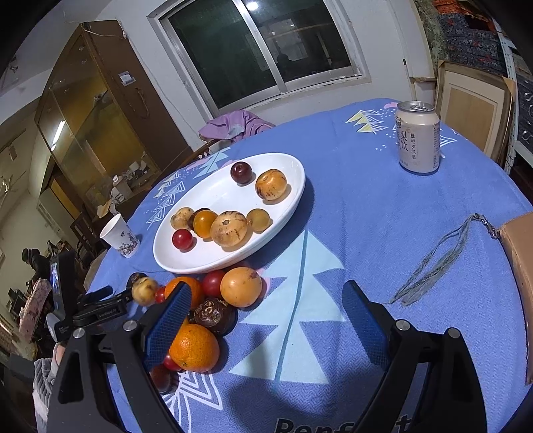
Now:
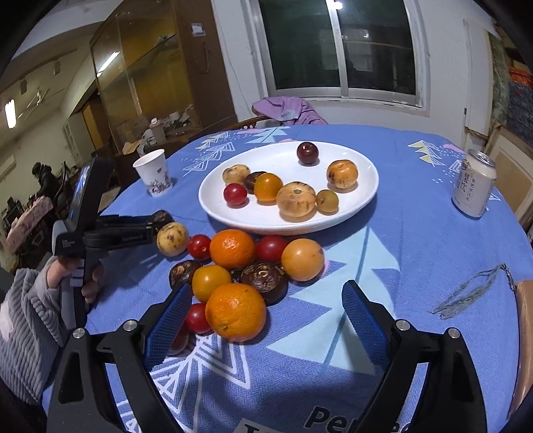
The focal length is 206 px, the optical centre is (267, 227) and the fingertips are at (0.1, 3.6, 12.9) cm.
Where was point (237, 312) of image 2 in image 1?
[186, 350]
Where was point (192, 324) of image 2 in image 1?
[168, 365]
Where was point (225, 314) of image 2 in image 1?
[179, 354]
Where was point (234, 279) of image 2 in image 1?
[192, 318]
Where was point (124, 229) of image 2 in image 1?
[99, 307]
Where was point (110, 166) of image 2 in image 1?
[72, 254]
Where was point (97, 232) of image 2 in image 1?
[81, 313]
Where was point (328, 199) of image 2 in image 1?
[255, 218]
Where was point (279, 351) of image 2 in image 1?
[239, 374]
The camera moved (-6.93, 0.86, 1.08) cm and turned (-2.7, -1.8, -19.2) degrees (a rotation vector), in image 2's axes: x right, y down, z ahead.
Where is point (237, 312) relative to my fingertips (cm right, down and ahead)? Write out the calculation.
Same point in image 1: (186, 350)
Lens distortion: too large to triangulate
Estimated depth ≈ 13.2 cm
Right of the camera ≈ -2.1 cm
Down from the camera ≈ 5.9 cm
From the fingertips = (right, down, depth) - fingertips = (-2.1, 5.9, 13.2) - (0.1, 3.6, 12.9) = (-2.2, 2.3, 0.3) cm
Between the fingers? no
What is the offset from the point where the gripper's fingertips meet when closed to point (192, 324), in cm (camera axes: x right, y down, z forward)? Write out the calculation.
Same point in image 1: (168, 365)
Lens distortion: too large to triangulate
Estimated depth ≈ 15.1 cm
Right of the camera ≈ -6.3 cm
Down from the camera ≈ 8.2 cm
From the fingertips = (right, down, depth) - fingertips = (-6.3, 8.2, 15.1) - (0.1, 3.6, 12.9) = (-6.4, 4.6, 2.2) cm
Between the fingers? no
